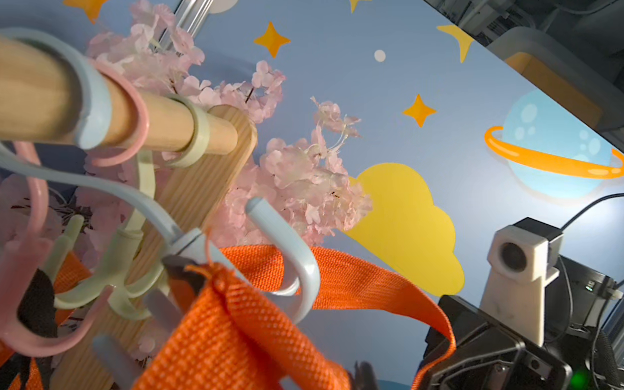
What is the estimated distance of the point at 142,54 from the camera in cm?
29.5

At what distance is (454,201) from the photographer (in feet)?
2.102

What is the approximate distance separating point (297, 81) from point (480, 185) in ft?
1.323

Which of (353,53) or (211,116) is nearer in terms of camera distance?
(211,116)

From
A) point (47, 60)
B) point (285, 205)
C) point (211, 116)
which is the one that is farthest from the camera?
point (285, 205)

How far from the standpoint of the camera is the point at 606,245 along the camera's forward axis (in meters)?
0.634

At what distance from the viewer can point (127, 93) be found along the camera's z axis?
5.72 inches

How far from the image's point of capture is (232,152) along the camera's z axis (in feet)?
0.985

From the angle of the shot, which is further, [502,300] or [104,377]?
[104,377]

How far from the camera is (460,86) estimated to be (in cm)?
60.6

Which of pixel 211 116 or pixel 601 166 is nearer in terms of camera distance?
pixel 211 116

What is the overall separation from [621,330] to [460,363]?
692 mm

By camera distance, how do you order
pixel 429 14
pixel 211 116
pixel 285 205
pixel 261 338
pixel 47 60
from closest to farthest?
1. pixel 261 338
2. pixel 47 60
3. pixel 211 116
4. pixel 285 205
5. pixel 429 14

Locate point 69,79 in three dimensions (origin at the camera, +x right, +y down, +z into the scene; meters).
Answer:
(-0.078, -0.036, 0.119)

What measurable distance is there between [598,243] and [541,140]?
0.784 feet

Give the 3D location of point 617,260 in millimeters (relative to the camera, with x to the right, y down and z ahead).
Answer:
(641, 129, 637)

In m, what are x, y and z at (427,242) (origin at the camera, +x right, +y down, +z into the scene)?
(0.234, 0.089, 0.656)

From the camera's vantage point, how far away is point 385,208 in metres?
0.650

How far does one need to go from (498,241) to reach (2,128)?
0.268 metres

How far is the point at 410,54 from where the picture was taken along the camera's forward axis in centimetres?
60.3

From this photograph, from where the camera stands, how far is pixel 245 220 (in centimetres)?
37.3

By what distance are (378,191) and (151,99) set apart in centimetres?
52.1

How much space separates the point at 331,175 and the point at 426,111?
36.0cm
